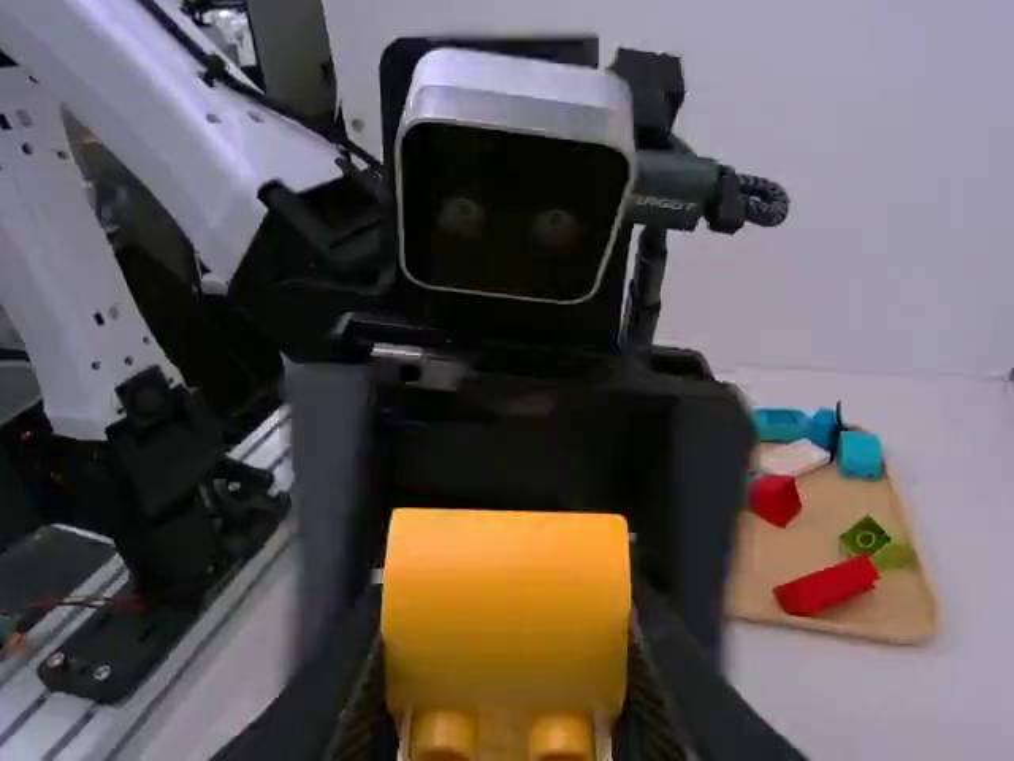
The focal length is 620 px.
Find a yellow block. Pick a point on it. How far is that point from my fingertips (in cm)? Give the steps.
Where the fingertips would meet: at (513, 616), depth ≈ 9.5 cm
Yellow block: at (504, 619), depth ≈ 7.7 cm
Forward = object depth - fingertip depth = 7.7 - 9.5 = -1.8 cm
Right of the fingertips ≈ -0.1 cm
Down from the fingertips ≈ -0.6 cm
Distance = √(forward² + right² + down²) = √((-1.8)² + (-0.1)² + (-0.6)²) = 1.9 cm
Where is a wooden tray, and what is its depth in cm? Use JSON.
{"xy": [895, 614], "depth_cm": 44.0}
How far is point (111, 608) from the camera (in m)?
0.47
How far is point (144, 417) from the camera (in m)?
0.39
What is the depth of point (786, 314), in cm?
73.6
